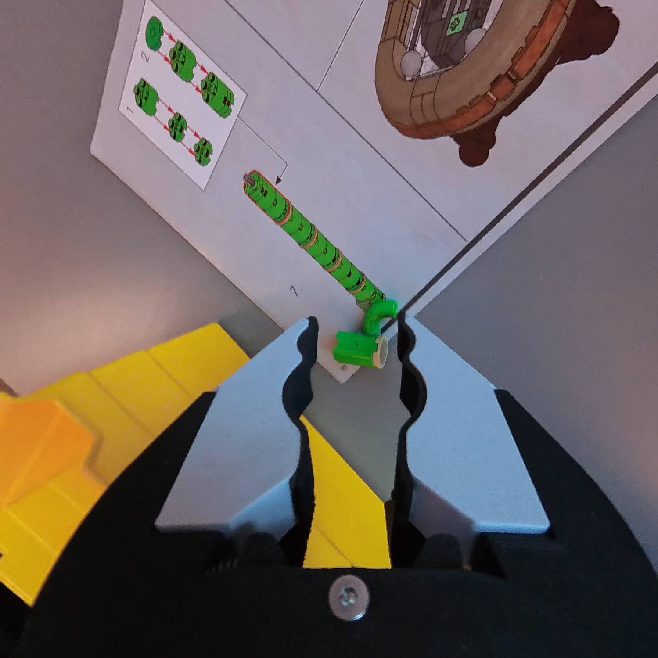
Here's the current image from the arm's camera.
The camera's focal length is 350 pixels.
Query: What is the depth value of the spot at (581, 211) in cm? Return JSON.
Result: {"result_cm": 12.0}
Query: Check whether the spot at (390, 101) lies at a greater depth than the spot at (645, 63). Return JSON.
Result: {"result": true}
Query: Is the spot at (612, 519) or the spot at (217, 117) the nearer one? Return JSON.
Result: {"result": "spot at (612, 519)"}
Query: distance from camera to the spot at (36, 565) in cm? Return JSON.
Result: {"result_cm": 24.7}
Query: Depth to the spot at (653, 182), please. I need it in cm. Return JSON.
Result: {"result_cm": 10.9}
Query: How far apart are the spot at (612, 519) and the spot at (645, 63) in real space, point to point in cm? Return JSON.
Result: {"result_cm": 12.4}
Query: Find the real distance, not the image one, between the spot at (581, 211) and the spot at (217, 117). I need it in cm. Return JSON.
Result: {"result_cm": 15.1}
